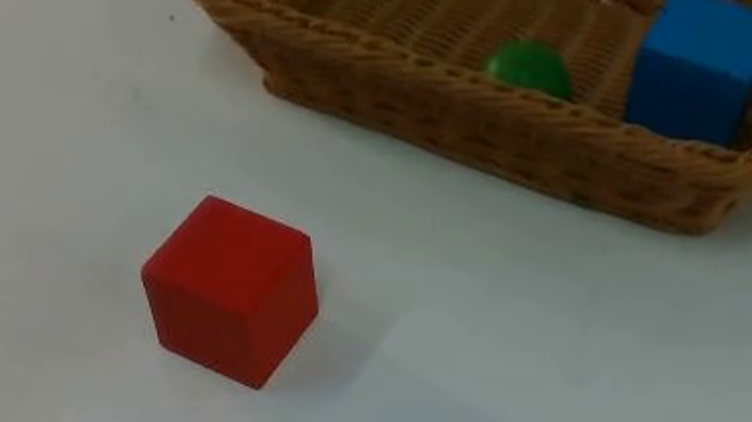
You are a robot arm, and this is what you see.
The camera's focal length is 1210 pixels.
If a divider were set up midway between the red cube located at (229, 289) and the blue cube located at (701, 60), which compartment would the blue cube located at (701, 60) end up in, from the camera's view: left or right?
right

Which side of the photo, top or bottom, should a crop start from so that the red cube located at (229, 289) disappears before the blue cube located at (701, 60)?
bottom

To push the red cube located at (229, 289) off the farther of the photo's left and right edges, which side of it do I poke, right or left?
left

Is a small cleared corner of the counter enough for the basket located at (466, 120) if it's enough for the red cube located at (229, 289)?
no

